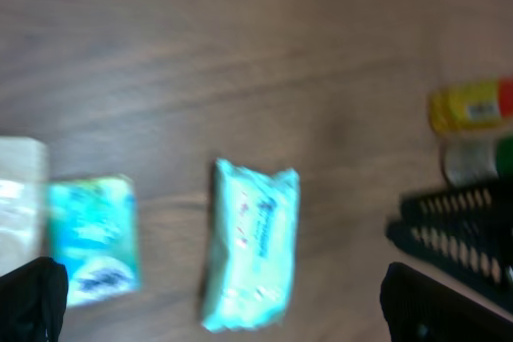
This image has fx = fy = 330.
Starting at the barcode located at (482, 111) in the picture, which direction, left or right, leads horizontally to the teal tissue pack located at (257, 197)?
Left

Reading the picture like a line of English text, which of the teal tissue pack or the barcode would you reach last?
The barcode

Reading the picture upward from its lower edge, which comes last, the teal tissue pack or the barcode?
The barcode

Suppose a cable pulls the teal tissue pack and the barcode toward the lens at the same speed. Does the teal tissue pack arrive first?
Yes

